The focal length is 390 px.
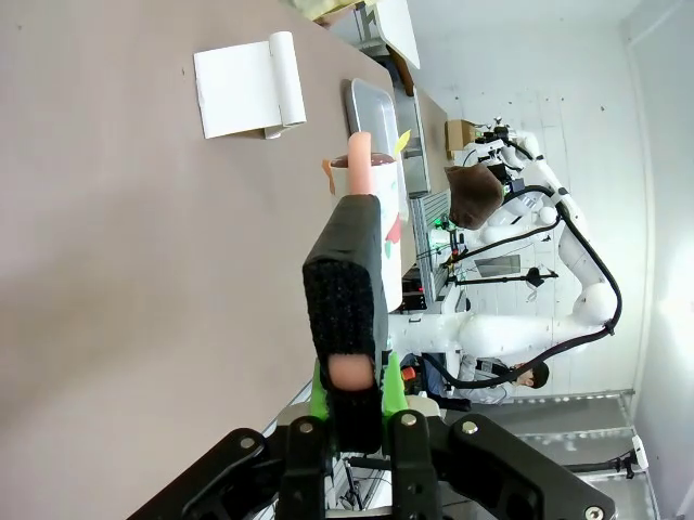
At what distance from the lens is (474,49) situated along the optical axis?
12.121ft

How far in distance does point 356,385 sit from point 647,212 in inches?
169.95

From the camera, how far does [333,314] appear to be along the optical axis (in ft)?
0.339

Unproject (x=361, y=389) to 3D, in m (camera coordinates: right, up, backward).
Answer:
(0.002, -0.032, -0.113)

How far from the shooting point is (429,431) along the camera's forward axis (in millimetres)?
106

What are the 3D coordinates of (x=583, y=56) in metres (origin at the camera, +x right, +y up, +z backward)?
(2.410, 2.355, -3.155)

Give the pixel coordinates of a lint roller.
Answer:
[374, 190]

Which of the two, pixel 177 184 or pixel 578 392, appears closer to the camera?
pixel 177 184

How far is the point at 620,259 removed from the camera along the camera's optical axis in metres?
3.398

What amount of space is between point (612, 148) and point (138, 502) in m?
4.387

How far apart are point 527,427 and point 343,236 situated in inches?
170.98

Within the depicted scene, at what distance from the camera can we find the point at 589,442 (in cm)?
321.9

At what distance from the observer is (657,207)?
9.772 feet

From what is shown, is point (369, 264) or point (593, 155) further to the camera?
point (593, 155)

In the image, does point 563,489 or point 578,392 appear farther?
point 578,392

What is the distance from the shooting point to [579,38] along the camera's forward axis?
3112 millimetres

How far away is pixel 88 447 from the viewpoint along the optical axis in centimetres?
23.8

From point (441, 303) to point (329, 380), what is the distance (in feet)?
7.894
